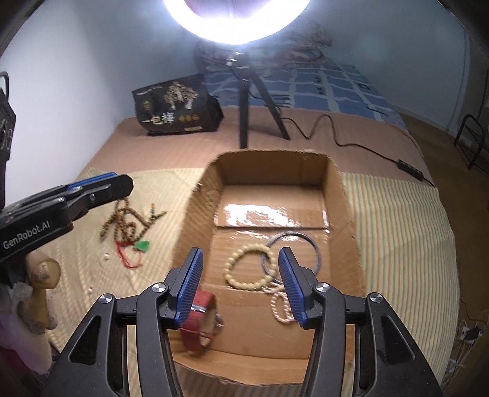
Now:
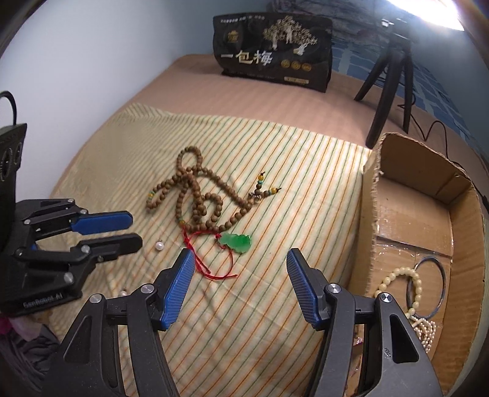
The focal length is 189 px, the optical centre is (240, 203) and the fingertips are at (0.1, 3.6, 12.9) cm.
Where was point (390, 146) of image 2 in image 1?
[230, 162]
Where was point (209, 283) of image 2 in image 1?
[129, 271]
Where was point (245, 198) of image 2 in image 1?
[147, 221]
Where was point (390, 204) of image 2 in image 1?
[241, 202]
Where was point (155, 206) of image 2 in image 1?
[104, 235]
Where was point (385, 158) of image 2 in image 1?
[232, 171]
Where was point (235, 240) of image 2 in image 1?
[141, 245]
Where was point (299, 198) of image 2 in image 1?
[177, 214]
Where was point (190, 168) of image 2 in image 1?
[121, 209]
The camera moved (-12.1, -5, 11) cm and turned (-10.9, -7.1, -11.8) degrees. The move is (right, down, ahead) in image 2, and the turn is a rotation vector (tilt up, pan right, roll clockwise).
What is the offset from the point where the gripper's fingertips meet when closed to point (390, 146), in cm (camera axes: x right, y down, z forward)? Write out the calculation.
Match in image 1: (230, 162)
Lens distortion: too large to triangulate
Depth ≈ 13.9 cm
Right of the camera ≈ 15.2 cm
Down from the camera ≈ -5.8 cm
Offset = (right, down, depth) − fingertips = (15.2, -5.8, 13.9) − (0.1, 3.6, 12.9) = (15.1, -9.4, 1.0) cm
Between the fingers? no
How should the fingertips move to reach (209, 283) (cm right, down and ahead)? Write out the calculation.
Match in image 1: (129, 271)
Lens distortion: too large to triangulate
Depth ≈ 15.6 cm
Right of the camera ≈ -2.8 cm
Down from the camera ≈ 7.2 cm
Offset = (right, down, depth) − fingertips = (-2.8, 7.2, 15.6) − (0.1, 3.6, 12.9) = (-2.9, 3.6, 2.7) cm
Between the fingers? no
